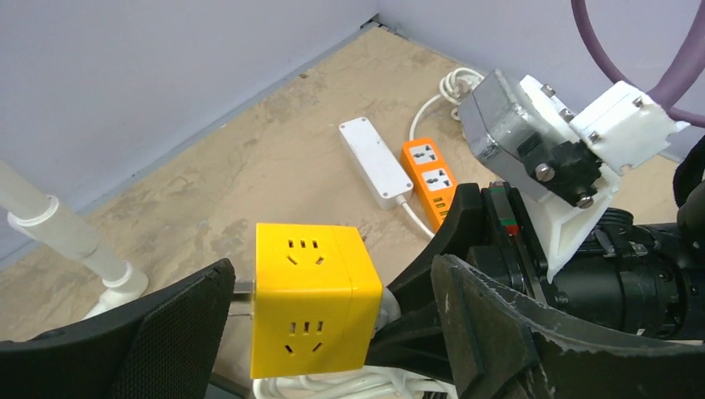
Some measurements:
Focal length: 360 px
Does nudging the orange power strip at (424,165) on its right side, as the camera sees it, move it closer or farther, relative to the yellow cube socket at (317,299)?
(A) closer (B) farther
(A)
Applying a synthetic depth-of-field filter focused right near the lens, which would lose less detail, the orange power strip at (424,165) or the yellow cube socket?
(A) the yellow cube socket (B) the orange power strip
(A)
Assuming identical actual sizes, which would cover more pixels: the orange power strip at (424,165) or the yellow cube socket?
(A) the orange power strip (B) the yellow cube socket
(B)
To tow the yellow cube socket over to the orange power strip at (424,165), which way should the robot drag it, left or right?
(A) right (B) left
(A)
